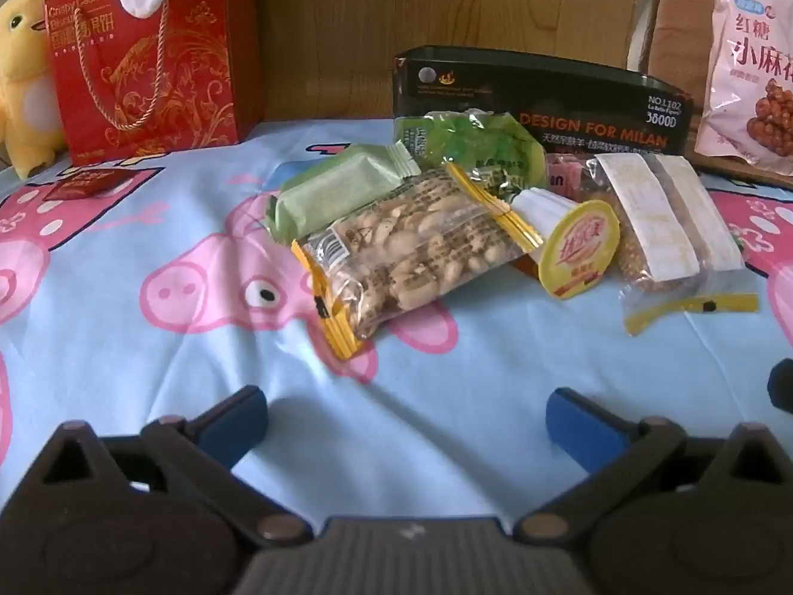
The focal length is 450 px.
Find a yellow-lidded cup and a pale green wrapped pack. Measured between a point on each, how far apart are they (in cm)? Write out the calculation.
Yellow-lidded cup: at (578, 250), depth ≈ 18.2 cm
Pale green wrapped pack: at (341, 183), depth ≈ 21.3 cm
Offset in the image plane ≈ 11.2 cm
Depth offset = 21.3 - 18.2 = 3.1 cm
Distance = sqrt(offset in the image plane^2 + depth offset^2) = sqrt(11.2^2 + 3.1^2) = 11.6 cm
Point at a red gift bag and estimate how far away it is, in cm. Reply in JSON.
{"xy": [150, 57], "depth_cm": 31.1}
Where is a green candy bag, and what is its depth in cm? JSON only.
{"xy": [461, 142], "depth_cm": 24.7}
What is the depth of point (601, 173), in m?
0.207
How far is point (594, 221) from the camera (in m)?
0.179
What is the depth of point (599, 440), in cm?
10.3
